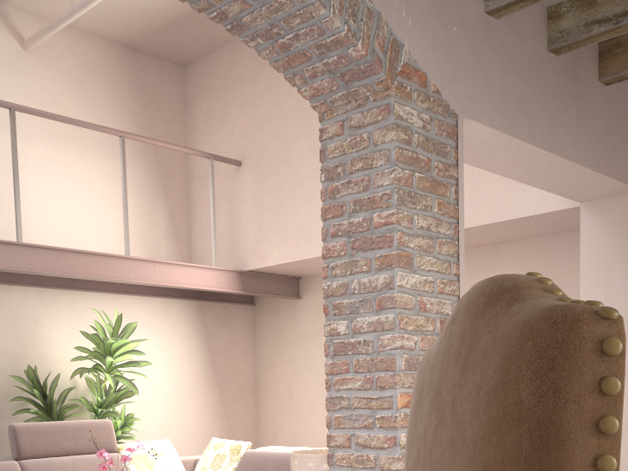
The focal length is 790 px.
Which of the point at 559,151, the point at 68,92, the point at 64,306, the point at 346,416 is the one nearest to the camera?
the point at 346,416

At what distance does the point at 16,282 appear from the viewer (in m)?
6.58

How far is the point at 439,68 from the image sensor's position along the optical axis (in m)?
3.41

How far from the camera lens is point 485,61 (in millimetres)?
3664

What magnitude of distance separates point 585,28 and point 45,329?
4.74 metres

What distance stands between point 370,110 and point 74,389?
451 centimetres

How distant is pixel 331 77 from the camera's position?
327 centimetres

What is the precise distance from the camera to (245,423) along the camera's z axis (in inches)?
313

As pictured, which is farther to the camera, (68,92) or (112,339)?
(68,92)

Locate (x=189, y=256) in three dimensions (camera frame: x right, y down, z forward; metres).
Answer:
(-1.21, 0.22, 7.96)

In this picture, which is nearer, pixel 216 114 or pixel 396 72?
pixel 396 72

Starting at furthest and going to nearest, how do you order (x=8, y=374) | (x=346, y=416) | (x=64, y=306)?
(x=64, y=306)
(x=8, y=374)
(x=346, y=416)

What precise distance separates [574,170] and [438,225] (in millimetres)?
1358

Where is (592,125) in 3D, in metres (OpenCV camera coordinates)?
(1.45, -0.55, 4.35)

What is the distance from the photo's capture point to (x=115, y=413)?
6.11 meters

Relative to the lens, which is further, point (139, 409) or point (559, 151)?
point (139, 409)

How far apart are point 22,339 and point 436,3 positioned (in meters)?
4.53

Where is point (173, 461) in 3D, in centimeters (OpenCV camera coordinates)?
(-112, 173, 603)

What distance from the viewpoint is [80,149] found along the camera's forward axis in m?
7.36

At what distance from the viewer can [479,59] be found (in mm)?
3632

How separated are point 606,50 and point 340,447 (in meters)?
2.61

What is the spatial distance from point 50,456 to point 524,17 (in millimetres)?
4102

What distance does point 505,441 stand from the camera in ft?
2.16
